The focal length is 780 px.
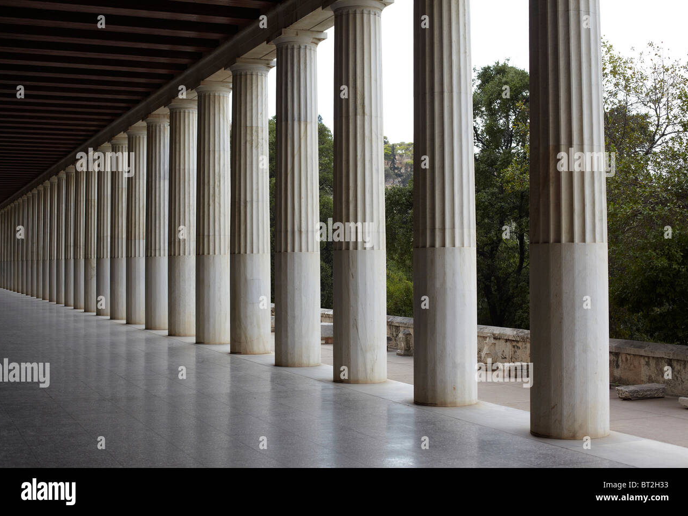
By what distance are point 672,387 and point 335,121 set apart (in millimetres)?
12834

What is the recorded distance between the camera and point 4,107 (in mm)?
43175

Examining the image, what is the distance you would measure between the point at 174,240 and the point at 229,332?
6.21 m

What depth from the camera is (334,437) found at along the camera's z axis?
593 inches

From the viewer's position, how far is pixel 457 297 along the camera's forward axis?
61.7 feet

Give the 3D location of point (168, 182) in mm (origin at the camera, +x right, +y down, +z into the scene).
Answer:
(-8899, -3820, 39790)

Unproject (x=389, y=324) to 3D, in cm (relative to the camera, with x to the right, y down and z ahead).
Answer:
(221, 323, 3831)

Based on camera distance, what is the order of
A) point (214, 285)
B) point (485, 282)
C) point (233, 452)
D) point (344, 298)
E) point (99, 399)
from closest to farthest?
1. point (233, 452)
2. point (99, 399)
3. point (344, 298)
4. point (214, 285)
5. point (485, 282)

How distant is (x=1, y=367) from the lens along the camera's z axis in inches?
995

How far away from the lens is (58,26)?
28.4m

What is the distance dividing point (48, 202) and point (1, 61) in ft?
145

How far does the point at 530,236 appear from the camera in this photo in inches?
602

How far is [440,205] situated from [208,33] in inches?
593

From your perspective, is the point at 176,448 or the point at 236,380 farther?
the point at 236,380

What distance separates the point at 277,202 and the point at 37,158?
142 feet

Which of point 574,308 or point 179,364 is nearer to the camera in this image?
point 574,308

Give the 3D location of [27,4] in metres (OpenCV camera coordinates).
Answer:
(-10.42, -8.35, 25.84)

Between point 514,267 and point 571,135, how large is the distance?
41915mm

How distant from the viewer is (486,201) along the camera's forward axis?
177ft

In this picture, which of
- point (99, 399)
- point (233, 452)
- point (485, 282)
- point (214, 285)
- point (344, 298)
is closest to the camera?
point (233, 452)

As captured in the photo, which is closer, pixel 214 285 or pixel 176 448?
pixel 176 448

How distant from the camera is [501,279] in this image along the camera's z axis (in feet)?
184

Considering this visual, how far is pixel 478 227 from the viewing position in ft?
181
